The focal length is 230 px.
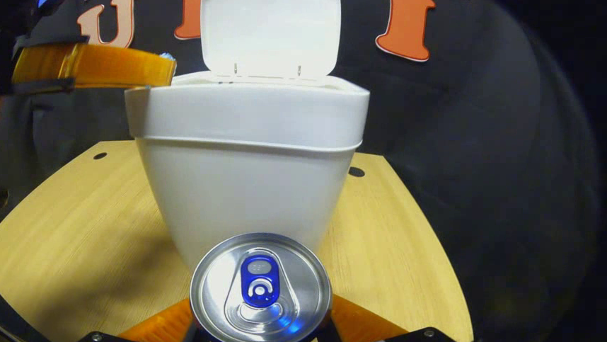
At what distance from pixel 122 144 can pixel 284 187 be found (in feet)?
2.364

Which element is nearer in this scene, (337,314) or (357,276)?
(337,314)

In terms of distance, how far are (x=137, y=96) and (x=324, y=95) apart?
13.5 centimetres

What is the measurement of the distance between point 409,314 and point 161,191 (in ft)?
1.225

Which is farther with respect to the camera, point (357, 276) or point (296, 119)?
point (357, 276)

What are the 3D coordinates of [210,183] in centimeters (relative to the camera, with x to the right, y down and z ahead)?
(-7.4, 1.1, 16.9)

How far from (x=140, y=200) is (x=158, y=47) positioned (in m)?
0.447

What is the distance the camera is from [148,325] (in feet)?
0.222

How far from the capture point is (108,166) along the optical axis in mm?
455

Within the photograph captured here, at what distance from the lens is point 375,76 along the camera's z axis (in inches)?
19.88

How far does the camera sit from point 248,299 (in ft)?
0.281

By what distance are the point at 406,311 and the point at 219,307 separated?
30.4 cm

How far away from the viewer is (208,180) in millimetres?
168

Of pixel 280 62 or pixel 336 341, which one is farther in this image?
pixel 280 62

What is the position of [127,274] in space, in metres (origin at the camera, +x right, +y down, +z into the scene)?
(-0.247, 0.165, 0.219)

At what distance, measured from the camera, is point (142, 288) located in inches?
8.22

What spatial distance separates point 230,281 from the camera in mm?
92

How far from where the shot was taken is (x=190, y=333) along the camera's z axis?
0.070 meters

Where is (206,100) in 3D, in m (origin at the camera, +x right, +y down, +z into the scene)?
(-0.060, -0.054, 0.132)

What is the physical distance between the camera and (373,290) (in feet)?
0.927

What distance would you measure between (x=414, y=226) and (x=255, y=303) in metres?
0.433

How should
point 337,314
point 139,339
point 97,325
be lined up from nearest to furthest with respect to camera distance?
point 139,339
point 337,314
point 97,325

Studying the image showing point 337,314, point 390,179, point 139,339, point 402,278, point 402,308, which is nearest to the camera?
point 139,339
